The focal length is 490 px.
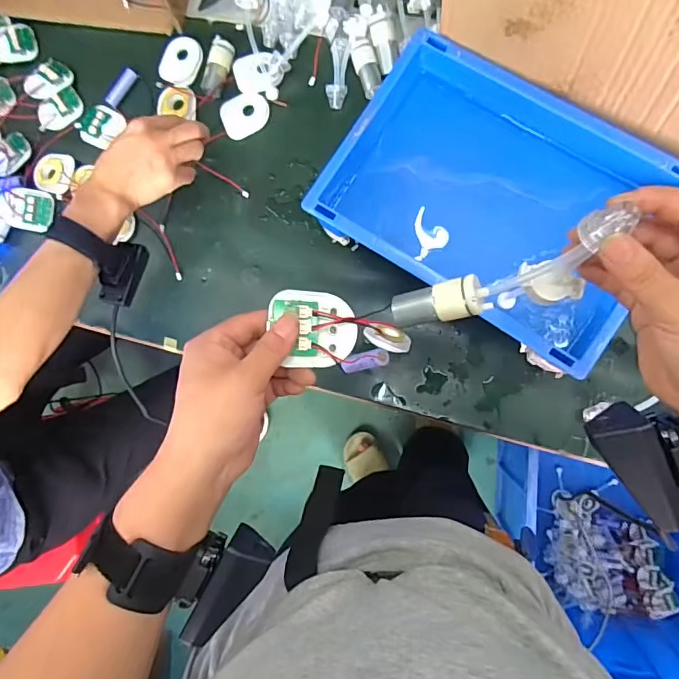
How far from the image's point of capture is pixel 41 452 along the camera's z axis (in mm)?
783

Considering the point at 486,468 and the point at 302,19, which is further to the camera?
the point at 486,468

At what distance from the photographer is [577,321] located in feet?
1.40

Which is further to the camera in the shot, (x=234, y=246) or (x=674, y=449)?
(x=234, y=246)

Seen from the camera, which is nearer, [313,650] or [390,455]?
[313,650]

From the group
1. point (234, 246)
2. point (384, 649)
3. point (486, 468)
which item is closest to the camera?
point (384, 649)

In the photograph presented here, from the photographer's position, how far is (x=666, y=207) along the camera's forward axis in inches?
9.37

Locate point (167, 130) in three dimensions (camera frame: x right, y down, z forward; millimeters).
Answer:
(-177, -216, 500)

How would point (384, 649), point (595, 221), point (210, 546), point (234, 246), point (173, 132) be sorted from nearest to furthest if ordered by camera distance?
point (384, 649)
point (595, 221)
point (210, 546)
point (173, 132)
point (234, 246)

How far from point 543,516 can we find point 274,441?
0.72 m

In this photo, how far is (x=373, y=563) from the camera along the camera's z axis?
368 mm

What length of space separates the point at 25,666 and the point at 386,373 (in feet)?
1.25

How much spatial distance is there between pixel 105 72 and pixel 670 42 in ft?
2.02

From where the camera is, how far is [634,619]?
43.85 inches

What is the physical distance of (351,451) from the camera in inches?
50.59

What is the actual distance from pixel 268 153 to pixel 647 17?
0.38 m

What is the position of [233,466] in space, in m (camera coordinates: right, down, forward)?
(-0.064, 0.077, 0.292)

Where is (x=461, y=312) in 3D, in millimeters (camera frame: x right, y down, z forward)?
(80, -18, 318)

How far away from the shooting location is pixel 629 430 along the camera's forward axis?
25.9cm

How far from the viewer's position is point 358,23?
548mm

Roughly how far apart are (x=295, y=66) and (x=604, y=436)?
20.55 inches

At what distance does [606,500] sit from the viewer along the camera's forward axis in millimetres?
1161

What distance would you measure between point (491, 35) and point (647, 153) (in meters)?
0.18
